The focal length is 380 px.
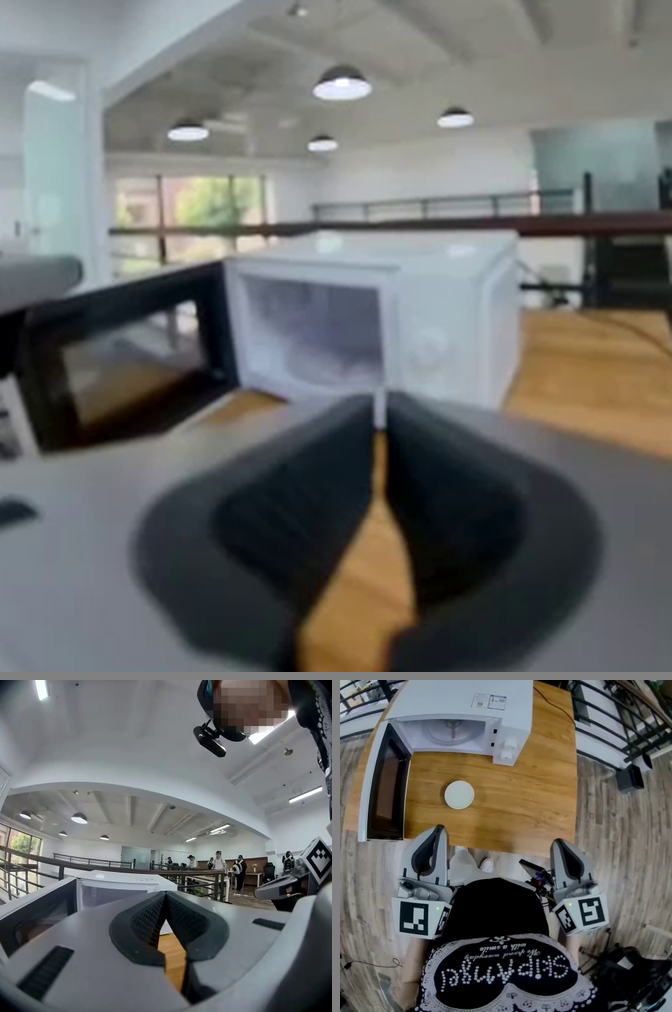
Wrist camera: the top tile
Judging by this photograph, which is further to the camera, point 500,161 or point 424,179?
point 424,179

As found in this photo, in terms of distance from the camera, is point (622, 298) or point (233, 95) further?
point (233, 95)

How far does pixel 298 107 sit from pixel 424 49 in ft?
7.211

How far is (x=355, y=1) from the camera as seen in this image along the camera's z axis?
9.796 feet

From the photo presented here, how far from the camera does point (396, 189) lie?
216.83 inches

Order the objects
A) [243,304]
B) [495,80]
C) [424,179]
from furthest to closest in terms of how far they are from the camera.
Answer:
[424,179]
[495,80]
[243,304]

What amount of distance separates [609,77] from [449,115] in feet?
7.463

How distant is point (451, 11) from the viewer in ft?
10.547

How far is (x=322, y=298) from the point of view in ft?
2.787

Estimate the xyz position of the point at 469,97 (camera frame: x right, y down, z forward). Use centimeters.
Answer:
(192.8, -334.1, 453.1)

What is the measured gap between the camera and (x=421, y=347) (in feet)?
1.370

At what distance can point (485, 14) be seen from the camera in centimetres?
319.4

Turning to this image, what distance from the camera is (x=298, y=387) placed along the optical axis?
637 mm

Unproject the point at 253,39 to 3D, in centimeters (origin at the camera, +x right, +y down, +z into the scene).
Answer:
(-111.4, -346.2, 365.1)

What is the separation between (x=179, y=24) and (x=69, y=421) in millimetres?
2346

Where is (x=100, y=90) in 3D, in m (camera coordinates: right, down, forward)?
(-1.956, -1.787, 2.390)

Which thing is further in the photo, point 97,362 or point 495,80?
point 495,80

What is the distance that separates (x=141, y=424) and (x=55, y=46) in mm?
3180

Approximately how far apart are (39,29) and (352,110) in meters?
4.463

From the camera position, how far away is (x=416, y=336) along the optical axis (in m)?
0.422

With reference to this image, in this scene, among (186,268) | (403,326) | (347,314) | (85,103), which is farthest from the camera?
(85,103)

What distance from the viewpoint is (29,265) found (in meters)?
0.187

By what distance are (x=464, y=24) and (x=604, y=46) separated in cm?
195.1
